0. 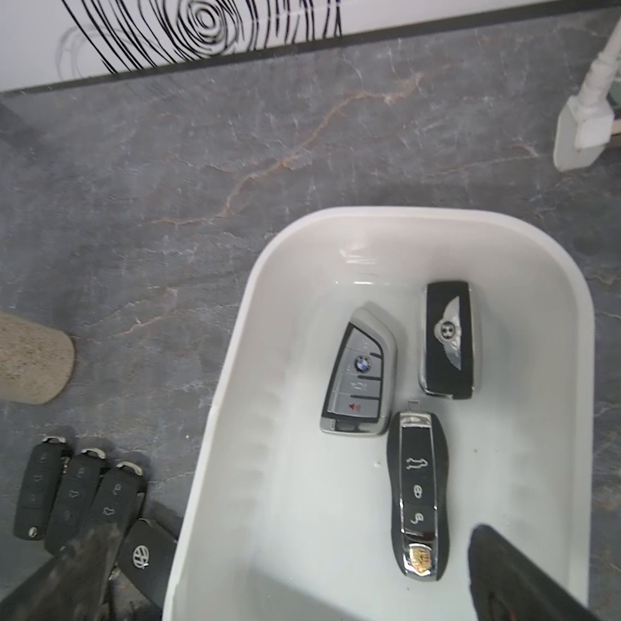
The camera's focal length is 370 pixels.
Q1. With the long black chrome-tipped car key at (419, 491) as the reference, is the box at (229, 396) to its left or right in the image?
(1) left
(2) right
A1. (1)

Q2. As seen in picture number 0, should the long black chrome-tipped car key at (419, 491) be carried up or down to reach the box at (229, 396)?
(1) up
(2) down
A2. (1)

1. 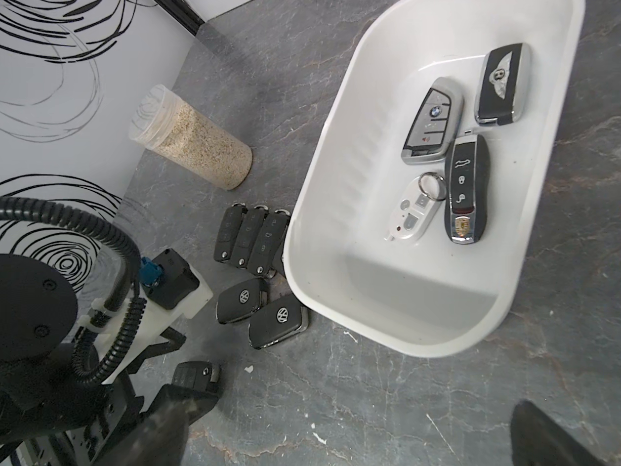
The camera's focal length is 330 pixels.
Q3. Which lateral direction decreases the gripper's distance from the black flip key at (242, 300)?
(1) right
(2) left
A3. (2)

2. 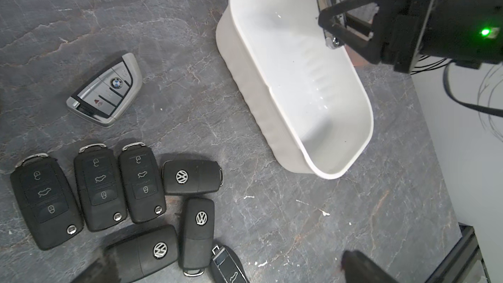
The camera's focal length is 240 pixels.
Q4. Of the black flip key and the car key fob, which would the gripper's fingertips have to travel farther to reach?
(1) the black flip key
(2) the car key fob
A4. (2)

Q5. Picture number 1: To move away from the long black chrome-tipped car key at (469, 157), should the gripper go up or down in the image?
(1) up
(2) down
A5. (2)

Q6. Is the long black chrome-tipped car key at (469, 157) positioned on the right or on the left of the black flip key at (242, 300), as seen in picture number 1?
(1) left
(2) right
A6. (2)

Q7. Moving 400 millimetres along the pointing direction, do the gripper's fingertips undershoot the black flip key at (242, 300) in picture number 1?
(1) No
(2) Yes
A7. (1)

